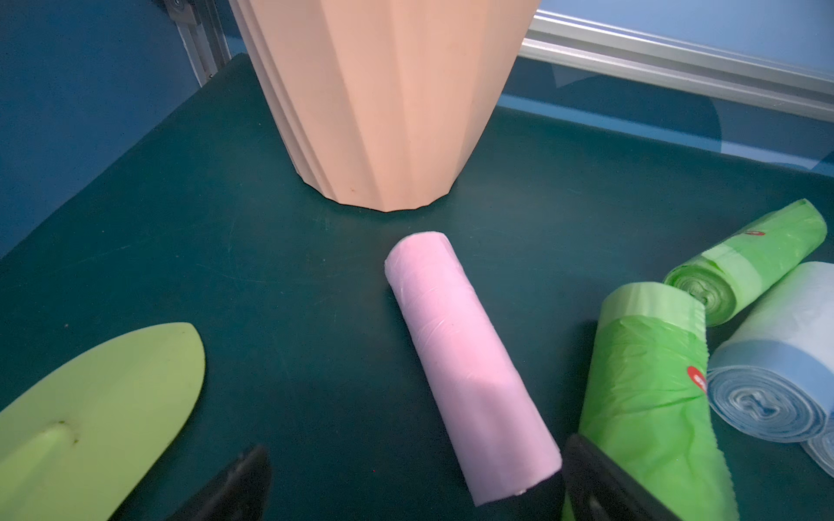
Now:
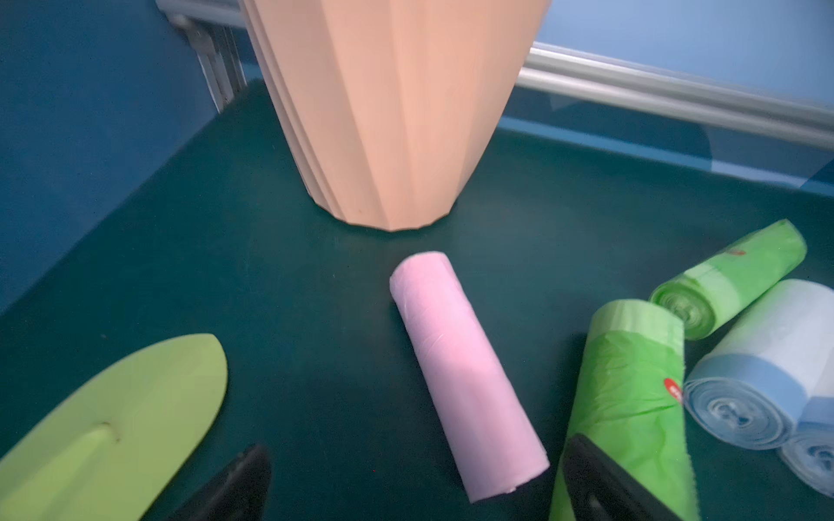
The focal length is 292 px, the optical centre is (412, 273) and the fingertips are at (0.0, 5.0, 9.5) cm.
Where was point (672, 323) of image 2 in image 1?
[693, 306]
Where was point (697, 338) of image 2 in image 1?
[715, 324]
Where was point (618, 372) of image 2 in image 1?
[637, 360]
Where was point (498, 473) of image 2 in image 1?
[506, 474]
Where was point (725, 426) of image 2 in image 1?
[747, 417]
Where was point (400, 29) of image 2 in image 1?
out of view
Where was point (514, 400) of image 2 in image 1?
[522, 393]
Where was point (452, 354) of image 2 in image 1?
[454, 342]
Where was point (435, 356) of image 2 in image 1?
[434, 344]
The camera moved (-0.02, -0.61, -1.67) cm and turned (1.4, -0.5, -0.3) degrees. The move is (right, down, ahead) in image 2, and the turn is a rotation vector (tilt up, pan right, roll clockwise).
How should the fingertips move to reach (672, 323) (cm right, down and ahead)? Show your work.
Same point in image 1: (693, 306)
Lens distortion: small
With the camera's turn undone = (693, 306) rotated by (-1.4, 0.5, 0.3) degrees = (699, 315)
Shift in x = 699 - 672 = 27 px
Pixels from centre = 699 - 412 = 287 px
Depth = (focal length * move right - pixels from centre * move ahead) / shift = (292 * (-0.02) - 287 * (-1.67)) / 27 = (-5.84 - (-479.29)) / 27 = 473.45 / 27 = 17.5 cm
Right of the camera: about 15.7 cm
Down from the camera: about 2.8 cm
Offset = (right, down, depth) - fingertips = (15.7, 2.8, 17.5) - (0.0, 5.0, 9.5) = (15.7, -2.2, 8.0) cm
Between the fingers? no
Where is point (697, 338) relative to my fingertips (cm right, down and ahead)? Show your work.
Same point in image 1: (715, 324)
Lens distortion: small
With the camera's turn undone = (715, 324) rotated by (-1.4, 0.5, 0.3) degrees = (721, 334)
Shift in x = 721 - 697 = 24 px
Pixels from centre = 721 - 412 = 309 px
Depth = (focal length * move right - pixels from centre * move ahead) / shift = (292 * (-0.02) - 309 * (-1.67)) / 24 = (-5.84 - (-516.03)) / 24 = 510.19 / 24 = 21.3 cm
Right of the camera: about 20.9 cm
Down from the camera: about 4.4 cm
Offset = (right, down, depth) - fingertips = (20.9, 4.4, 21.3) - (0.0, 5.0, 9.5) = (20.9, -0.6, 11.8) cm
Between the fingers? no
